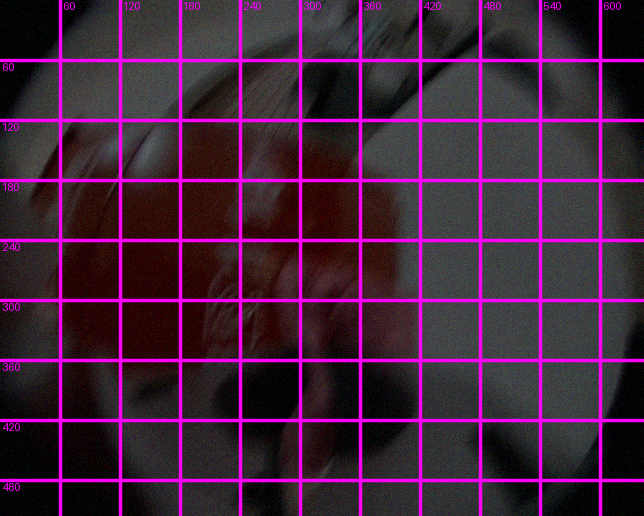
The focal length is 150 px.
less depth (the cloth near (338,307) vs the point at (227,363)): The point at (227,363)
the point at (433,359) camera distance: 12 centimetres
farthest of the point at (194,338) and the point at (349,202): The point at (349,202)
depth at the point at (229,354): 9 centimetres
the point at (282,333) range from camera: 10 centimetres
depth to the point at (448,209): 13 centimetres
